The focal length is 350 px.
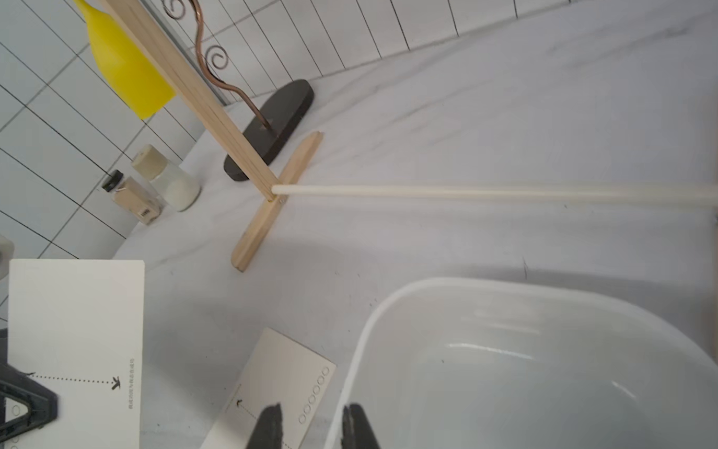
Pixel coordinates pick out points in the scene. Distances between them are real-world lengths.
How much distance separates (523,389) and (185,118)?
0.86 m

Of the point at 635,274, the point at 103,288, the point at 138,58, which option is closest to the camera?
the point at 103,288

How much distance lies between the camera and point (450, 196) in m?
0.35

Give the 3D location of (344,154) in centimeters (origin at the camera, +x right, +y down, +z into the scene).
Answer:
(-2.3, -8.9, 47.8)

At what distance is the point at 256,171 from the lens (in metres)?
0.45

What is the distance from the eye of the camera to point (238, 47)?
2.374ft

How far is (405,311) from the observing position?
0.24 meters

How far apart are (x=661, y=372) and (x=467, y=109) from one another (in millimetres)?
294

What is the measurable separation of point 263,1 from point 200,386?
1.969 feet

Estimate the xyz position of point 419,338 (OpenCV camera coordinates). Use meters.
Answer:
(0.041, 0.076, 0.260)

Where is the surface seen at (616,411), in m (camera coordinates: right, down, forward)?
(0.136, 0.094, 0.208)

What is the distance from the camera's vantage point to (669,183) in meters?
0.27

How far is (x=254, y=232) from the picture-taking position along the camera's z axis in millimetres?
452

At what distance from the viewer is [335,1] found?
1.873 ft

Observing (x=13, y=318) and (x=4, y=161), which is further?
(x=4, y=161)

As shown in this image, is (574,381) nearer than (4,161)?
Yes

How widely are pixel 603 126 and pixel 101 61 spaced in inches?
20.30

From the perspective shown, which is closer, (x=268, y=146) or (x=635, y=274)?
(x=635, y=274)

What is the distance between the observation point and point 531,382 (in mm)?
232

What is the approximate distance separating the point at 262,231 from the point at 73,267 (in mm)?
265

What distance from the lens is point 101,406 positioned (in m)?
0.19

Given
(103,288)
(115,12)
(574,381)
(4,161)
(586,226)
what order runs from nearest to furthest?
1. (103,288)
2. (574,381)
3. (586,226)
4. (115,12)
5. (4,161)

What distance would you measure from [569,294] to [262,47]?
70.2cm
